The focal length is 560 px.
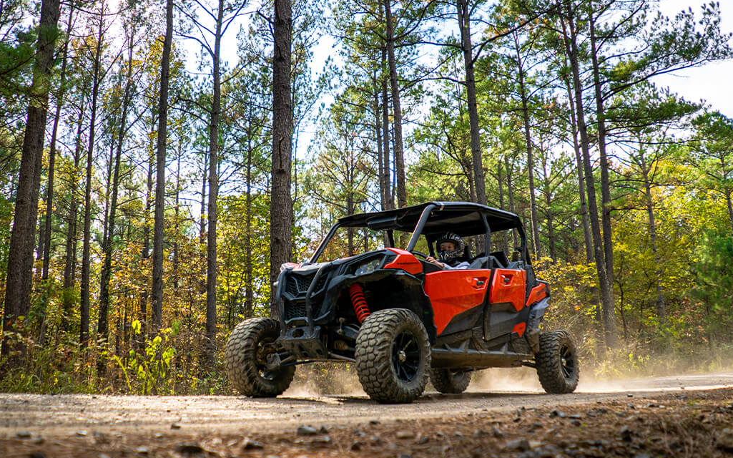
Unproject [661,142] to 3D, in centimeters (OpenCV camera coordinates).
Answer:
(988, -297, 1960)

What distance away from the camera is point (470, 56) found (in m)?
17.4

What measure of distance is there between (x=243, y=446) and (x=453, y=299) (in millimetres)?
4653

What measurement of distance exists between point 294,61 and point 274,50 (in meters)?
13.0

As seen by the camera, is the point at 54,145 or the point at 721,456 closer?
the point at 721,456

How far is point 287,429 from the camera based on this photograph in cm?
298

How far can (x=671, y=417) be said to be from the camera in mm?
3767

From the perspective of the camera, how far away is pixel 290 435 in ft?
8.96

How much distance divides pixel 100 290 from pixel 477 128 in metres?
20.4

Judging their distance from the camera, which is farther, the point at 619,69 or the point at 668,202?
the point at 668,202

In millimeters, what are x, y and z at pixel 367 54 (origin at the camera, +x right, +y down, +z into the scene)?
(13, -6605, 20682)

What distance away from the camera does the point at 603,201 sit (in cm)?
2110

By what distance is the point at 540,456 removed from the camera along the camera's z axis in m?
2.61

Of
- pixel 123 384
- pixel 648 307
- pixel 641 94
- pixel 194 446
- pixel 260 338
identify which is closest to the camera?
pixel 194 446

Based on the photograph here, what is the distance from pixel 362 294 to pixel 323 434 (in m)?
3.64

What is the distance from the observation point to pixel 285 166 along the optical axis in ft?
32.2

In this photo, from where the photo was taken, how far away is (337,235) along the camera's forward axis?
32.1 meters

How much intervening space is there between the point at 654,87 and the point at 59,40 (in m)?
19.1

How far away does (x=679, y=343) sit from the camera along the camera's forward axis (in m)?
29.6

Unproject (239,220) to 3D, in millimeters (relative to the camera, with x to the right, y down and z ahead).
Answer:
(-5754, -391, 24493)

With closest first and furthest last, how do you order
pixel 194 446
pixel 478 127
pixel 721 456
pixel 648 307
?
1. pixel 194 446
2. pixel 721 456
3. pixel 478 127
4. pixel 648 307

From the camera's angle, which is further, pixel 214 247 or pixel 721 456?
pixel 214 247

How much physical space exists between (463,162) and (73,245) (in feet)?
65.2
